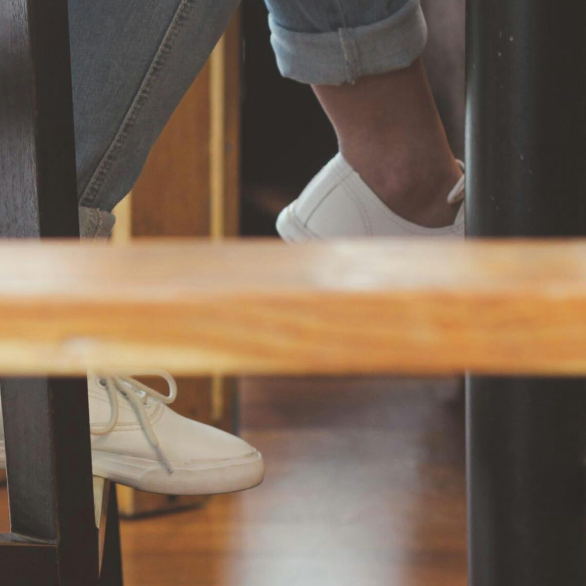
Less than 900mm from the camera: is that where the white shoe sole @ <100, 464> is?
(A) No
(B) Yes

(A) No

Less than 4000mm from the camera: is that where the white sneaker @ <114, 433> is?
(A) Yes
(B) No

(A) Yes

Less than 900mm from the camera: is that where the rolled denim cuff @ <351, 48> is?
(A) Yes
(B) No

(B) No

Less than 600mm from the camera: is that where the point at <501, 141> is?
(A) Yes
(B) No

(B) No

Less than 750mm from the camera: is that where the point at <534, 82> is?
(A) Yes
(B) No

(B) No

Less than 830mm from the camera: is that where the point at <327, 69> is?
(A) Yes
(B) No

(B) No

